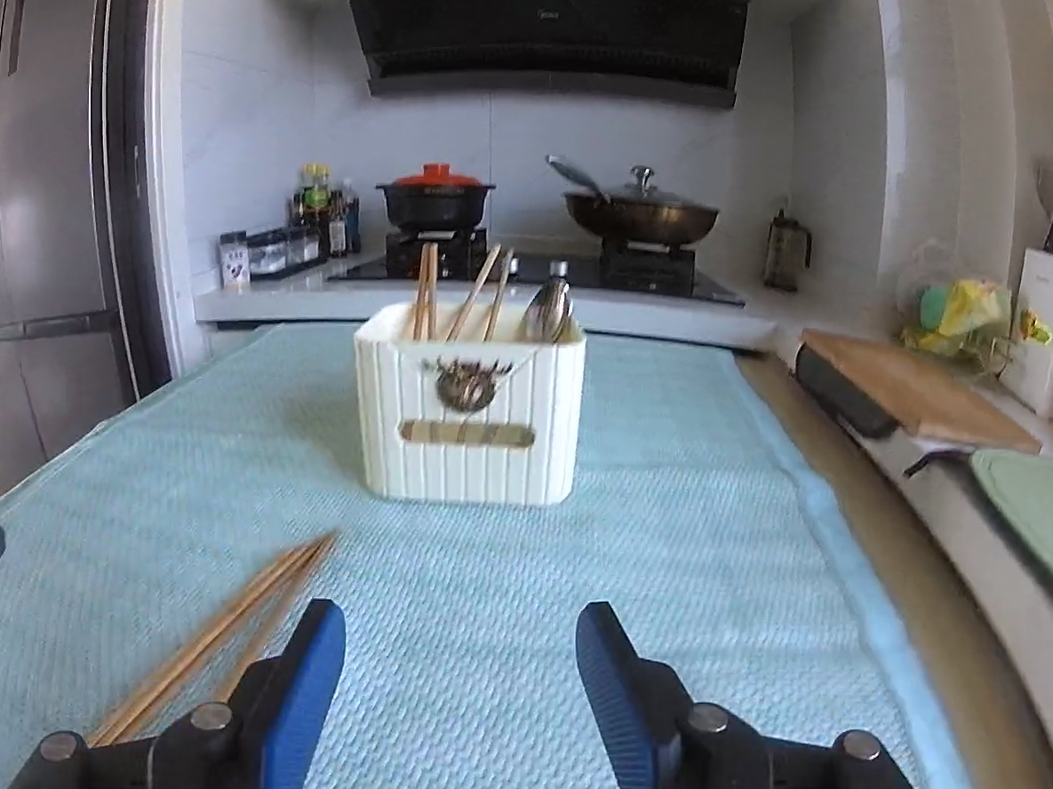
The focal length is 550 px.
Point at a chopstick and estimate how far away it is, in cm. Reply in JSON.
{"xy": [296, 562], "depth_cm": 34.8}
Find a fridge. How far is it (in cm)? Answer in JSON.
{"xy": [29, 250], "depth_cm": 88.1}
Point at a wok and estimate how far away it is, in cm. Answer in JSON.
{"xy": [636, 213], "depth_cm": 86.6}
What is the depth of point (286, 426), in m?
0.539
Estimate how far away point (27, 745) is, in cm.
19.3
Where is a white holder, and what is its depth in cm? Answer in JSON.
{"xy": [508, 450], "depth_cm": 38.5}
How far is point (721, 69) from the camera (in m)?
0.886
